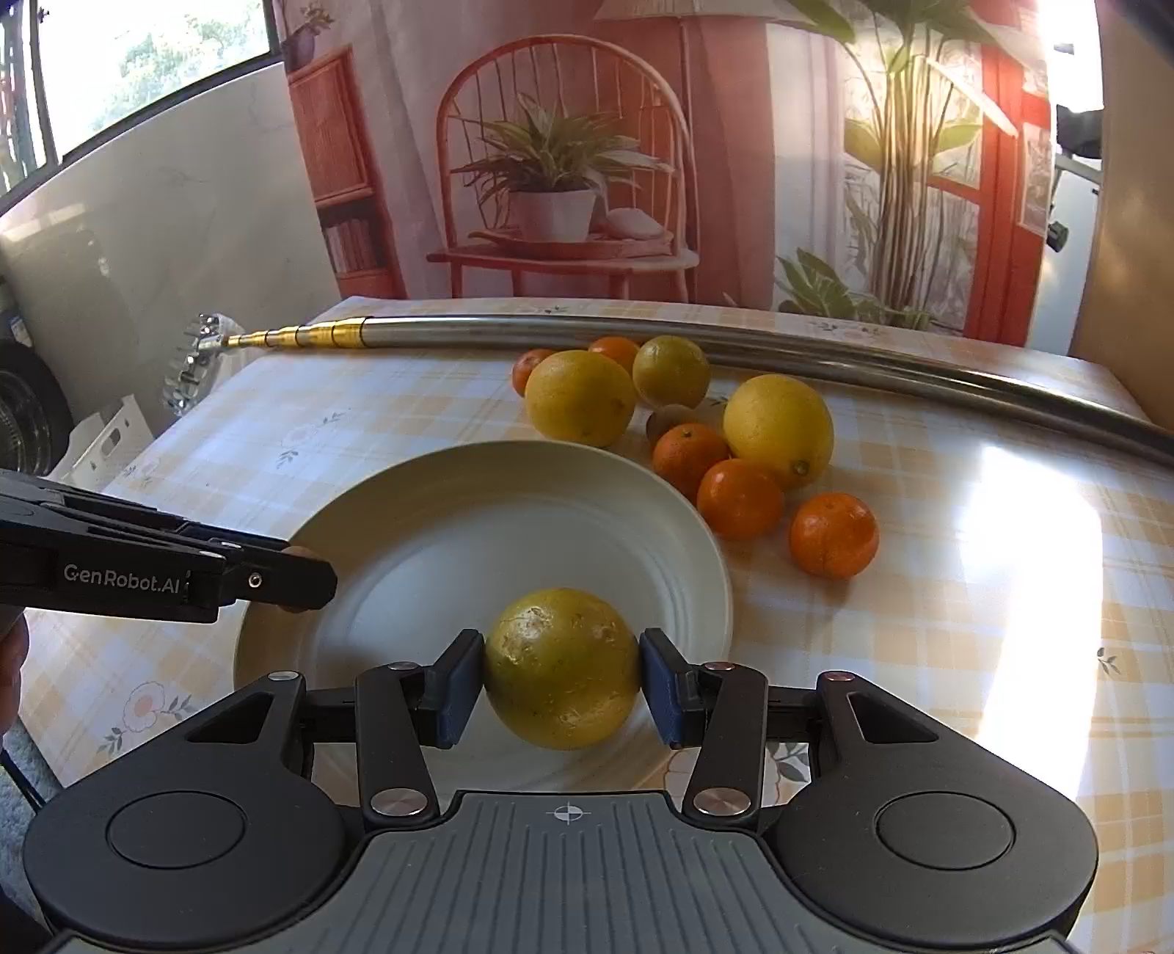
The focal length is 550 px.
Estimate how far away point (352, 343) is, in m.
0.471
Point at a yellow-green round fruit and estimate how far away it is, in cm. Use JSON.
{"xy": [560, 654], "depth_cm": 12.4}
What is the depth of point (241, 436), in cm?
38.7
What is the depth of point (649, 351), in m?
0.313
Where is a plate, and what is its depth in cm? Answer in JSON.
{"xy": [438, 541], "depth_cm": 26.1}
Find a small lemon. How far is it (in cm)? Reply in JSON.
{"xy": [670, 369], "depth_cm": 30.7}
